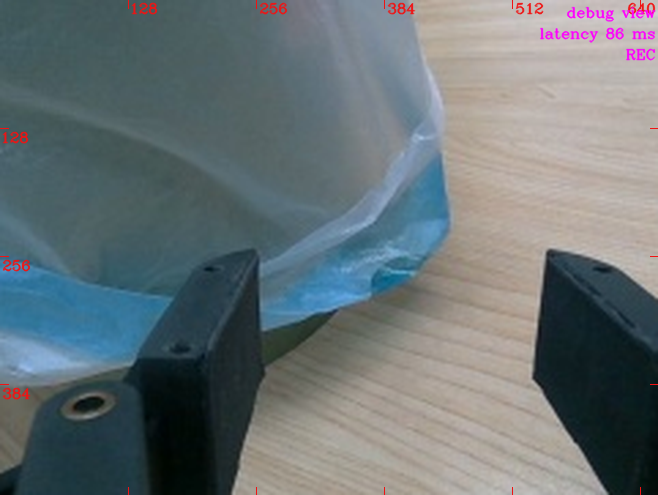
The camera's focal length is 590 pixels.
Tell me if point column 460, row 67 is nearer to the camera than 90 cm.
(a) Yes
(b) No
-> a
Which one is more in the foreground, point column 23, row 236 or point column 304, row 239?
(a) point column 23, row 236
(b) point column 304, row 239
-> a
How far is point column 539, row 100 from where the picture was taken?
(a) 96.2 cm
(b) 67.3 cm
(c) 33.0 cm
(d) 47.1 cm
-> c
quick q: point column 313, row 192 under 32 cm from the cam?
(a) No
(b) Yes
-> b
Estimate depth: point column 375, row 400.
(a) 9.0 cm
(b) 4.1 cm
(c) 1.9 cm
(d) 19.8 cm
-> d
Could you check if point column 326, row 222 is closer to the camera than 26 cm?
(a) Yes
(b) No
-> a
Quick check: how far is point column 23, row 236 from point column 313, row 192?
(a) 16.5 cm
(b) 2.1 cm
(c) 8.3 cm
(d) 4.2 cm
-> c
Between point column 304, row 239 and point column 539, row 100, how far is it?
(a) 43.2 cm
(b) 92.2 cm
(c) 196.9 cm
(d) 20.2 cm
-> d
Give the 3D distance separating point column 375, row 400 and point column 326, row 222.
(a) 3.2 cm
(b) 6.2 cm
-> b
